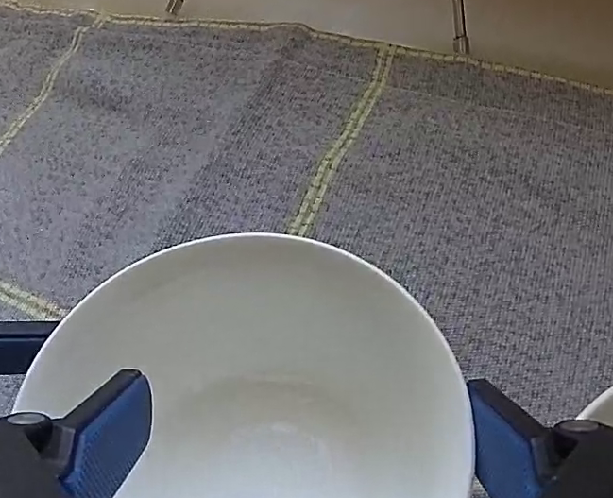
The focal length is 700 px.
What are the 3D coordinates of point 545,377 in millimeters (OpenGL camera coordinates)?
(72, -39, -203)

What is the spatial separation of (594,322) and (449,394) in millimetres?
99

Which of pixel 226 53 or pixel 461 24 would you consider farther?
pixel 226 53

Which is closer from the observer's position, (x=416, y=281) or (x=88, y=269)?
(x=416, y=281)

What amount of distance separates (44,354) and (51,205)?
13.2 centimetres

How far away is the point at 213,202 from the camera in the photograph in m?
0.26

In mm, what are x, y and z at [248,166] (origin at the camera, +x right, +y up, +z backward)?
(-22, 31, -267)

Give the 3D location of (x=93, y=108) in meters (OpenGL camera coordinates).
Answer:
(-0.097, 0.063, -0.304)

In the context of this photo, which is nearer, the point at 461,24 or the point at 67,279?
the point at 67,279

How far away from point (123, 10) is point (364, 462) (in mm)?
285

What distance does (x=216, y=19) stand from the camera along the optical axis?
324 millimetres

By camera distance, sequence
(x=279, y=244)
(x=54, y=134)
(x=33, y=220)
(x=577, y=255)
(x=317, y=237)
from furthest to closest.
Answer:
(x=54, y=134), (x=33, y=220), (x=317, y=237), (x=577, y=255), (x=279, y=244)

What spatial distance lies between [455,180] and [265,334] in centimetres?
11.5

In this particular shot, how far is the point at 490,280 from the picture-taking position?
0.736ft

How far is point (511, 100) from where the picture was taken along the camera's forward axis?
0.874ft

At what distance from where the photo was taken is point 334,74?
289mm

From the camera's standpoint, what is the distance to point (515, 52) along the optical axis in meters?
0.28

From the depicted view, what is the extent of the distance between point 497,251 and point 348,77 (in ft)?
0.34

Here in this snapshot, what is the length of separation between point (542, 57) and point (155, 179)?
0.550 ft

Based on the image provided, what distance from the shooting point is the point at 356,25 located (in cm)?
30.4

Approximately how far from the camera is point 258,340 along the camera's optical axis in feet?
0.54

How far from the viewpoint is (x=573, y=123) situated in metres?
0.26

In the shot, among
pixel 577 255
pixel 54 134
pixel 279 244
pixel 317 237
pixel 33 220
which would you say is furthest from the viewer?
pixel 54 134
